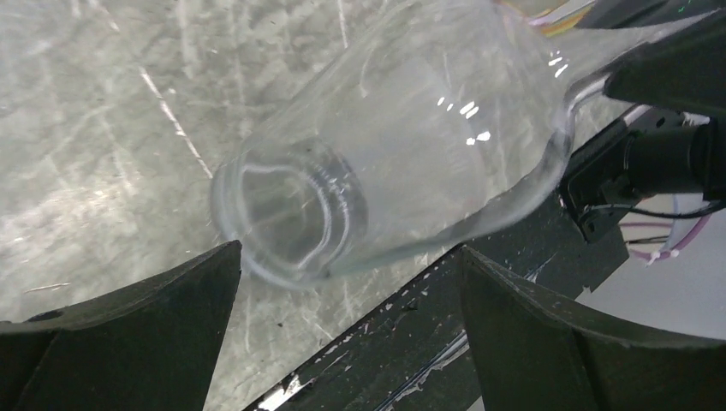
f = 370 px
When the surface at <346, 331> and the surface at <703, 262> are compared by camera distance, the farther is the surface at <703, 262>.
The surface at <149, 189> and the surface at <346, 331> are 16cm apart.
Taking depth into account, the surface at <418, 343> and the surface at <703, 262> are 39cm apart.
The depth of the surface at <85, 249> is 21cm.
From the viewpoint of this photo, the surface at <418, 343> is 29cm away.
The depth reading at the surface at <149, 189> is 22cm.
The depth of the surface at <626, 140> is 36cm.
